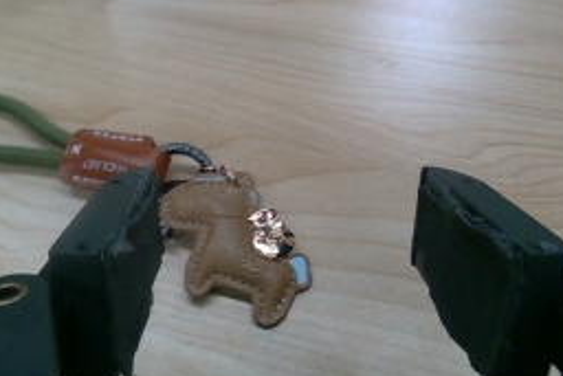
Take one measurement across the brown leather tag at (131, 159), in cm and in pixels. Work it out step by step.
True span: about 4.0 cm
Edges: (62, 159), (170, 159)
Span in pixels = 170 - 62 = 108 px
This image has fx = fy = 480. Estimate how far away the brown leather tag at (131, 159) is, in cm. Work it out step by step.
Depth = focal length * true span / span in pixels = 480 * 4.0 / 108 = 17.8 cm
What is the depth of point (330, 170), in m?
0.187
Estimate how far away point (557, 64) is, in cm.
22.0
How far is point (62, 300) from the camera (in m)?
0.069
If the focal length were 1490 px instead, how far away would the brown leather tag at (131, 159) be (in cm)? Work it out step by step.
Depth = focal length * true span / span in pixels = 1490 * 4.0 / 108 = 55.2 cm
